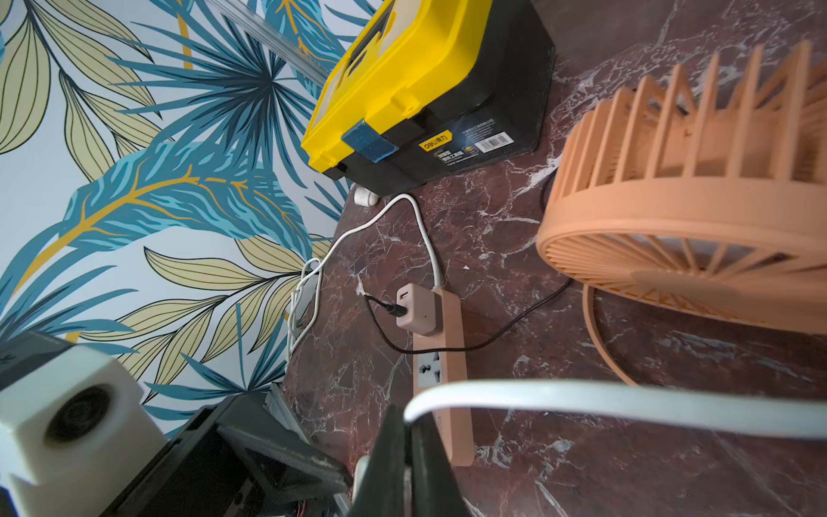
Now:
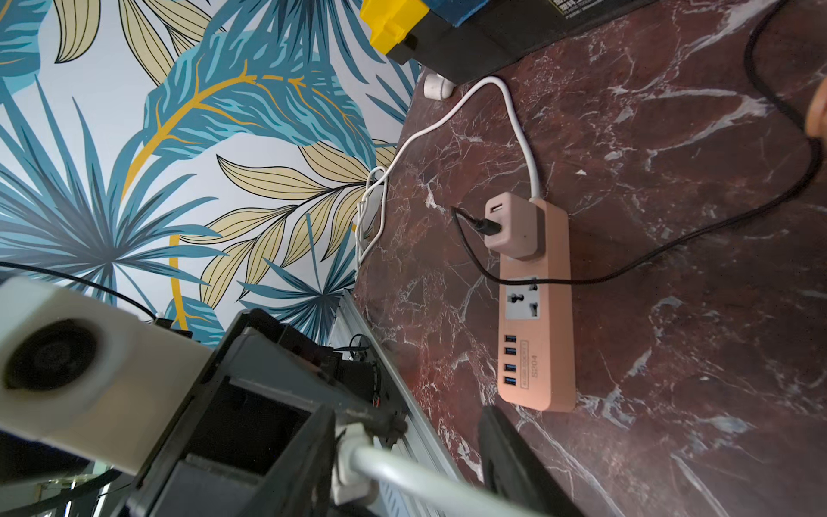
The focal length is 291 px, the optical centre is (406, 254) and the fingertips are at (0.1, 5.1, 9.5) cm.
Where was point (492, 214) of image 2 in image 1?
[401, 300]
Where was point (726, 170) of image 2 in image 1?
[540, 268]
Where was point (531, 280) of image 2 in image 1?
[432, 349]
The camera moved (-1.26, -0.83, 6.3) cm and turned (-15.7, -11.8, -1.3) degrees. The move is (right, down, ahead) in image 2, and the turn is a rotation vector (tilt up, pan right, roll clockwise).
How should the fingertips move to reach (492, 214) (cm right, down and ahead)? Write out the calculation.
In image 1: (401, 300)
Lens distortion: small
With the camera's turn undone = (401, 300) rotated by (15.7, 11.8, 1.3) degrees = (462, 220)
Disparity in x = 462 - 492 = -30 px
Pixels from centre = 462 - 406 = 56 px
Depth = (focal length * move right - pixels from centre * move ahead) / disparity = (291 * (-1.26) - 56 * 6.3) / (-30) = (-366.66 - 352.8) / (-30) = -719.46 / (-30) = 24.0 cm
Right of the camera: about 7.1 cm
Down from the camera: about -3.1 cm
Offset = (right, down, depth) - fingertips = (7.1, -3.1, 24.0) - (0.1, 5.1, 9.5) = (7.0, -8.2, 14.5) cm
Between the fingers? no
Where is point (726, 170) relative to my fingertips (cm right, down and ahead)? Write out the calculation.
In image 1: (540, 268)
Lens distortion: small
With the camera's turn undone = (540, 268) rotated by (15.7, 11.8, 1.3) degrees = (627, 188)
Disparity in x = 627 - 726 = -99 px
Pixels from centre = 627 - 406 = 221 px
Depth = (focal length * move right - pixels from centre * move ahead) / disparity = (291 * (-1.26) - 221 * 6.3) / (-99) = (-366.66 - 1392.3) / (-99) = -1758.96 / (-99) = 17.8 cm
Right of the camera: about 19.7 cm
Down from the camera: about -4.8 cm
Offset = (right, down, depth) - fingertips = (19.7, -4.8, 17.8) - (0.1, 5.1, 9.5) = (19.6, -9.9, 8.3) cm
Between the fingers? no
